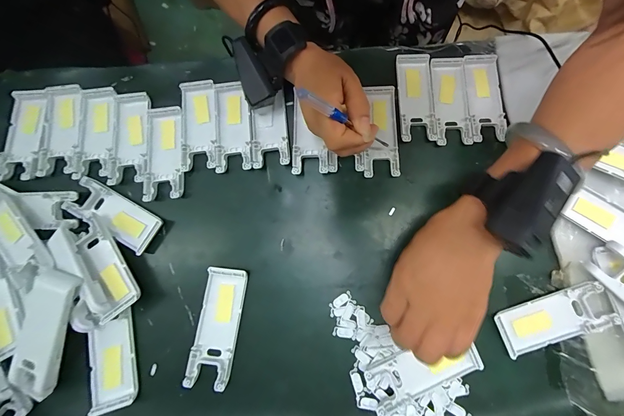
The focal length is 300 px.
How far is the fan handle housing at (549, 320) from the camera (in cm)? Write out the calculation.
Endpoints: (501, 337), (609, 300)
Actual span: about 10.9 cm
Span in pixels = sqrt((609 - 501)^2 + (337 - 300)^2) = 114 px
Depth = focal length * actual span / span in pixels = 300 * 10.9 / 114 = 28.7 cm
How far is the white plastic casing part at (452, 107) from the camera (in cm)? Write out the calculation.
Endpoints: (455, 58), (463, 144)
Actual span: about 10.1 cm
Span in pixels = sqrt((463 - 455)^2 + (144 - 58)^2) = 86 px
Depth = focal length * actual span / span in pixels = 300 * 10.1 / 86 = 35.2 cm
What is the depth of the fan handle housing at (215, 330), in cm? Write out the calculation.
Endpoints: (242, 270), (215, 392)
Actual span: about 12.3 cm
Span in pixels = sqrt((242 - 215)^2 + (392 - 270)^2) = 125 px
Depth = focal length * actual span / span in pixels = 300 * 12.3 / 125 = 29.5 cm
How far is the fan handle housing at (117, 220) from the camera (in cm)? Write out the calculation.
Endpoints: (78, 182), (155, 235)
Actual span: about 10.1 cm
Span in pixels = sqrt((155 - 78)^2 + (235 - 182)^2) = 93 px
Depth = focal length * actual span / span in pixels = 300 * 10.1 / 93 = 32.6 cm
